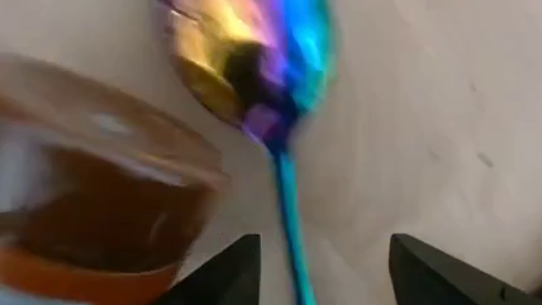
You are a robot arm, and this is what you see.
Operator: Measured horizontally, which is nearer the right border of the photo: the orange-labelled jar at (42, 222) or the iridescent spoon at (250, 37)?
Robot: the iridescent spoon
Operator: If this shot were printed on clear film and looked at from the front, would the iridescent spoon at (250, 37) appear on the right or left of the orange-labelled jar at (42, 222)?
Robot: right
